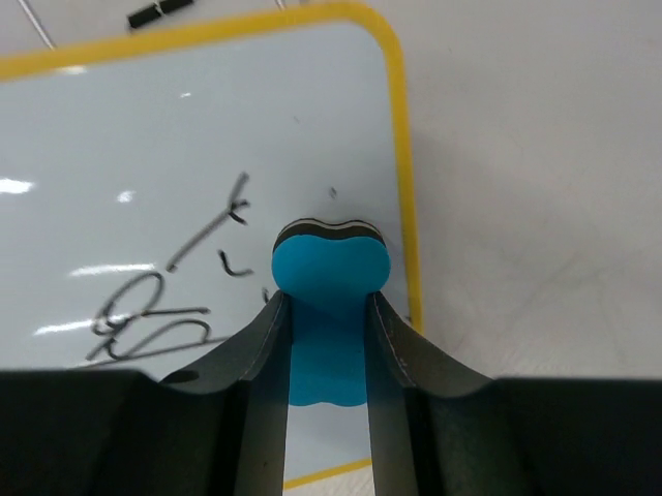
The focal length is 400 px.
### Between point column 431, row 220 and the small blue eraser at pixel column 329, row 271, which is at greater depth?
point column 431, row 220

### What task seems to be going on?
The gripper seems to be wiping black marks off a whiteboard with an eraser.

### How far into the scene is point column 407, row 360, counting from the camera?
8.4 centimetres

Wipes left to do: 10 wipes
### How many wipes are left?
There are 10 wipes left.

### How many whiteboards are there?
One whiteboard.

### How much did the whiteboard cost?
The photo can't show what the whiteboard cost.

